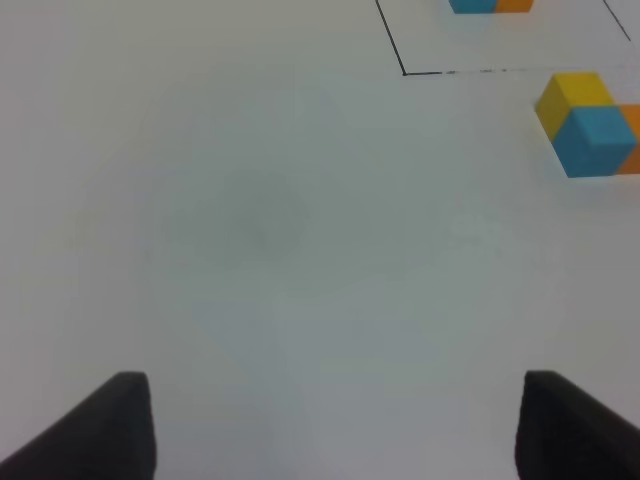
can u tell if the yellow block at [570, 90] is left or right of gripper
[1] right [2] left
[1]
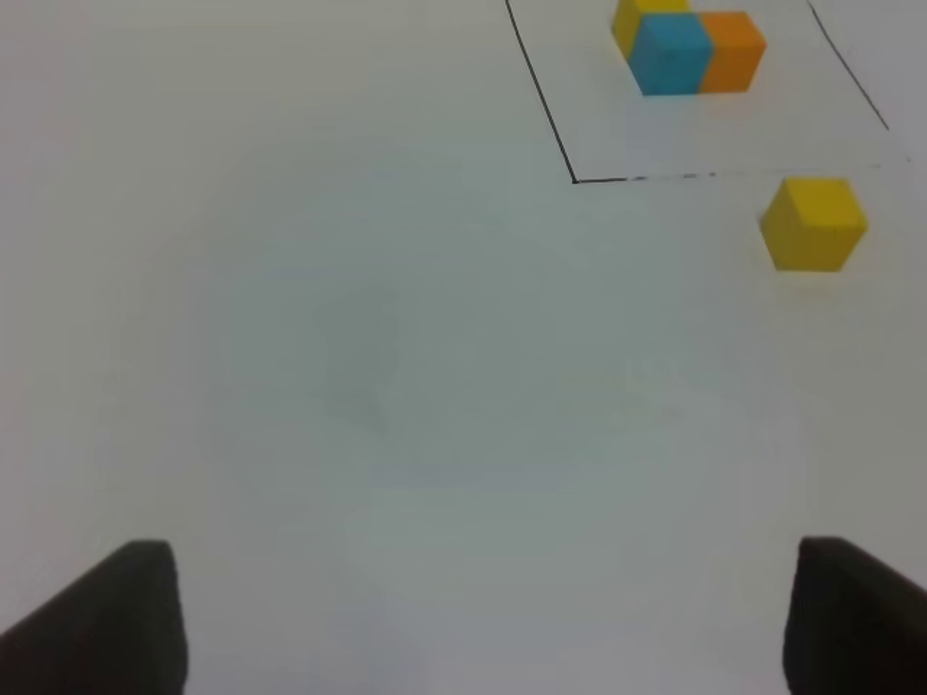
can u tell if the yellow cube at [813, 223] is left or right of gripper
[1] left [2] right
[2]
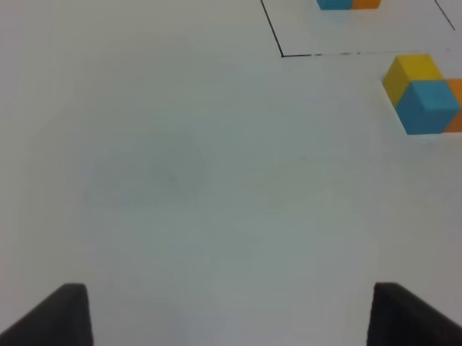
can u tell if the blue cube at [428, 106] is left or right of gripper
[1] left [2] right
[2]
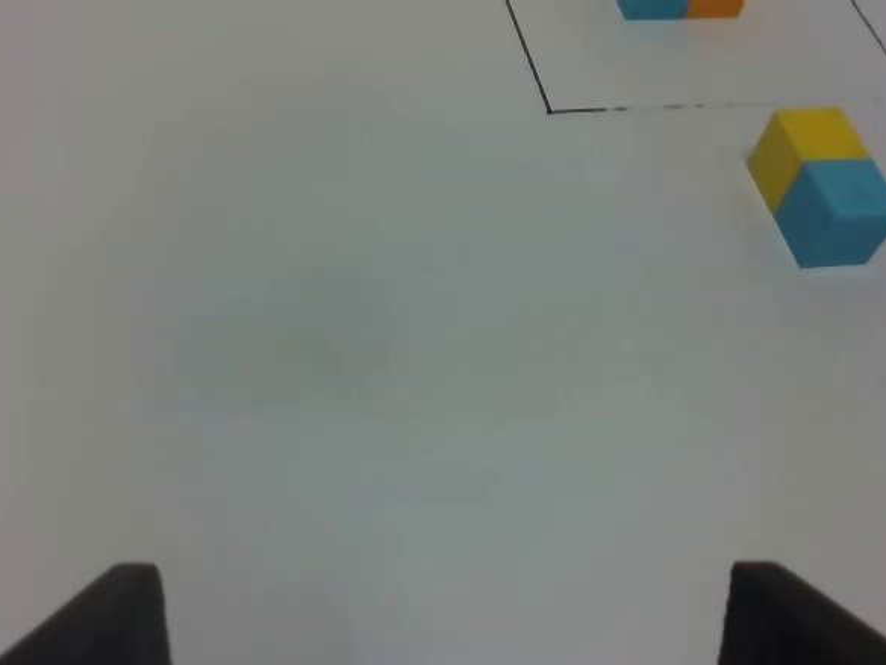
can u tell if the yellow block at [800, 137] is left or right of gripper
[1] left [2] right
[2]
